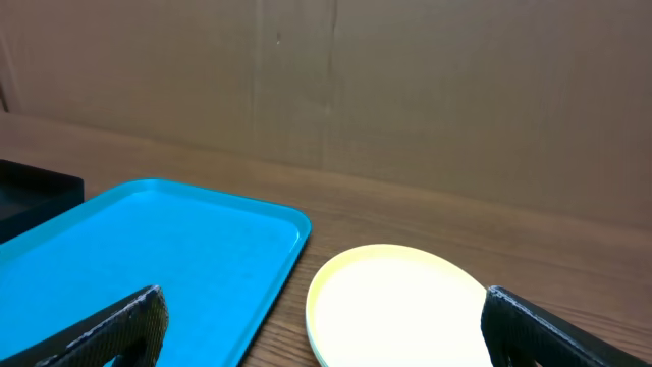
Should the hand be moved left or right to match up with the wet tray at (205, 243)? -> left
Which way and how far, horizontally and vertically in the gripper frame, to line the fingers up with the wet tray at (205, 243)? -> 5.9 inches to the left, then 6.6 inches down
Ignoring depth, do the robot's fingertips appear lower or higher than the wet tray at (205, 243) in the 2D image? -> lower
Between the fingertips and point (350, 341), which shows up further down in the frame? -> point (350, 341)
